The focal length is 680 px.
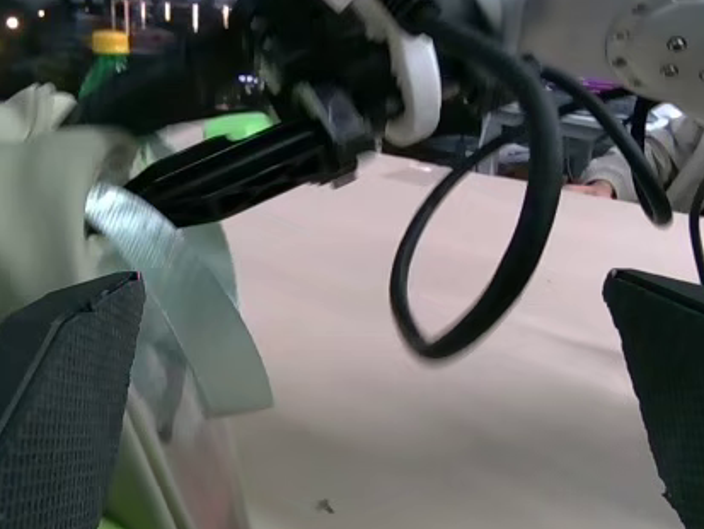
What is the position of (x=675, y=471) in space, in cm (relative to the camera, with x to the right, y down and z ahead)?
(4.1, 2.6, 8.7)

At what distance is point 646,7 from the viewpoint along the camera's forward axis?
224mm

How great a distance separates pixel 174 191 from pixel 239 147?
0.024m

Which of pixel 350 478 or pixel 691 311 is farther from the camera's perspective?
pixel 350 478

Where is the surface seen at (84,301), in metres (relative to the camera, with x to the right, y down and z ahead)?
(-0.033, 0.005, 0.082)

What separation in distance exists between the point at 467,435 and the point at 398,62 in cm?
18.9

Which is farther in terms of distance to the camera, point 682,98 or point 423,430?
point 423,430

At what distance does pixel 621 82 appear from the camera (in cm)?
25.2

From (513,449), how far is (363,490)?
0.077m

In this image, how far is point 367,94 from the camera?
0.208 meters

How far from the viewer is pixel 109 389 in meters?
0.088

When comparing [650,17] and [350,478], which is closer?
[650,17]

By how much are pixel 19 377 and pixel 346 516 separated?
22.0cm

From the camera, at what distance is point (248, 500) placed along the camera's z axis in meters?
0.265

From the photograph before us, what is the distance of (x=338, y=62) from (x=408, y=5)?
0.031 metres

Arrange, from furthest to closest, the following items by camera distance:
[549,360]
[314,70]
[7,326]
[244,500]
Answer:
[549,360]
[244,500]
[314,70]
[7,326]

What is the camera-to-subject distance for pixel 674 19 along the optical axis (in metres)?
0.225

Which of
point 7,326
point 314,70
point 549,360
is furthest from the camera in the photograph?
point 549,360

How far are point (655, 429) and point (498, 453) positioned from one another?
0.227 meters

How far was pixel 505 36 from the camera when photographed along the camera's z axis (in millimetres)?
228

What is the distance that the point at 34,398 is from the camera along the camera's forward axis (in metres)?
0.065

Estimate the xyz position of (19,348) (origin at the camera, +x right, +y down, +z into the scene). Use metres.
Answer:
(-0.035, 0.009, 0.069)

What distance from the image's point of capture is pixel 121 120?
0.208 m
